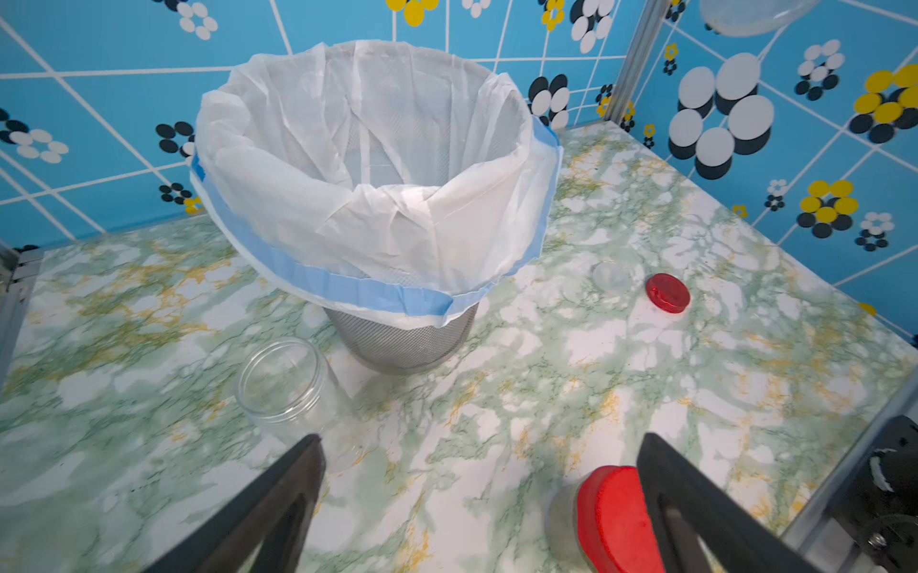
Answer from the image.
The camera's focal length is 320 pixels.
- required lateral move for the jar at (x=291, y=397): left
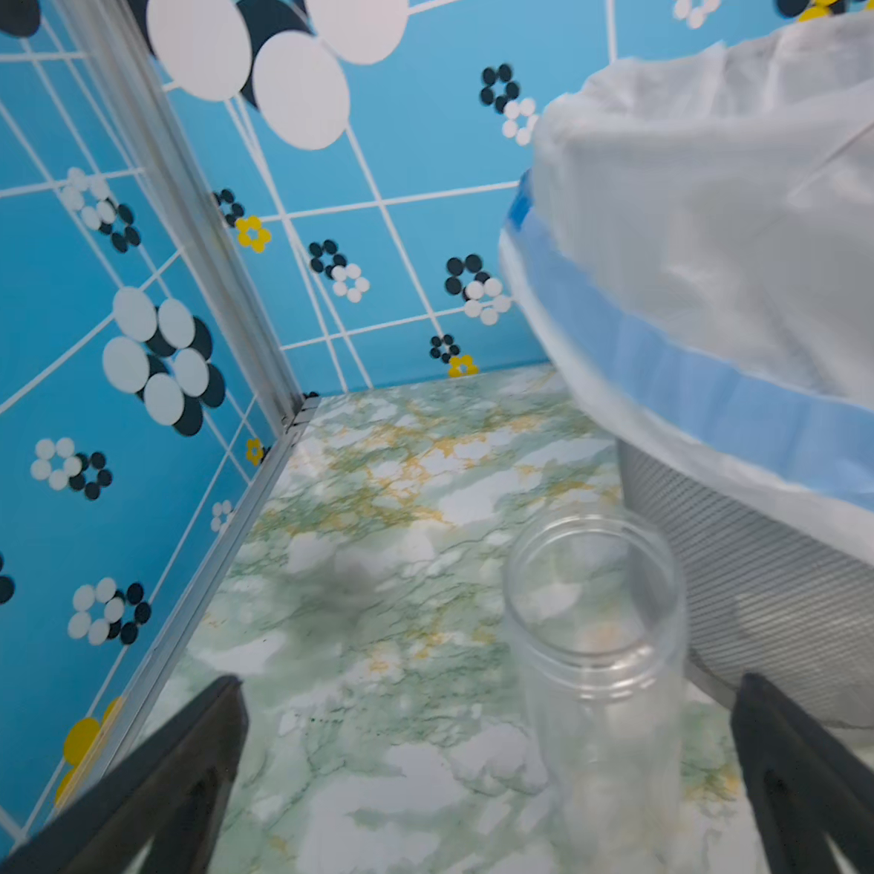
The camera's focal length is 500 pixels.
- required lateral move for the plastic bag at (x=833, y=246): right
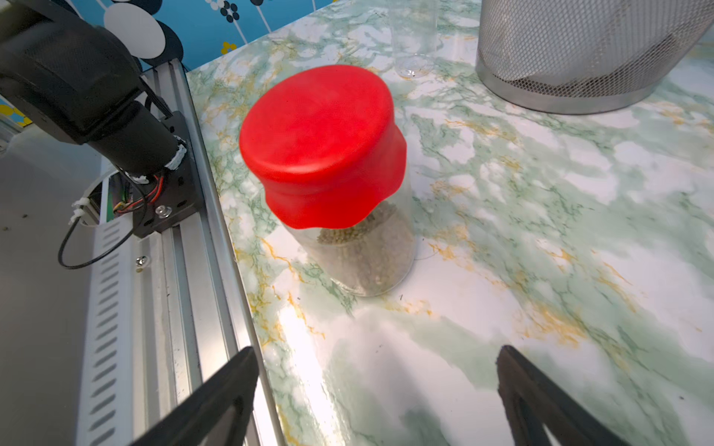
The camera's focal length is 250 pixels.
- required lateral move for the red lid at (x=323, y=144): left
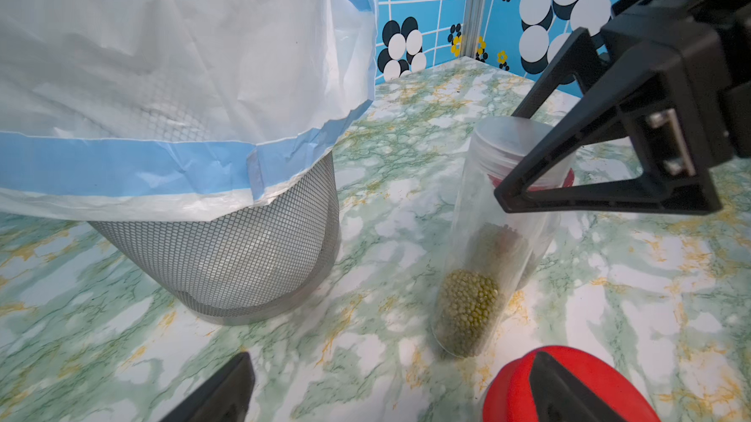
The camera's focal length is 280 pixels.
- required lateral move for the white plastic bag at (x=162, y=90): left
